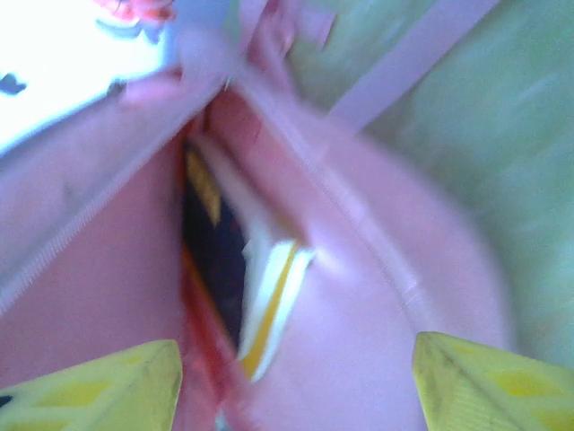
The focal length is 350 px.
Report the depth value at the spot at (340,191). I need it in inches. Approx. 7.1 inches
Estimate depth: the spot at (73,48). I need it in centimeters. Approx. 40.6 centimeters
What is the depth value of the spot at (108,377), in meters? Approx. 0.071 meters
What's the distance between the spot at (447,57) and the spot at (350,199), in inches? Approx. 4.1 inches
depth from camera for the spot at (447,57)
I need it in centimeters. Approx. 20.0 centimeters
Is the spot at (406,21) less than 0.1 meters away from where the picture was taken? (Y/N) N
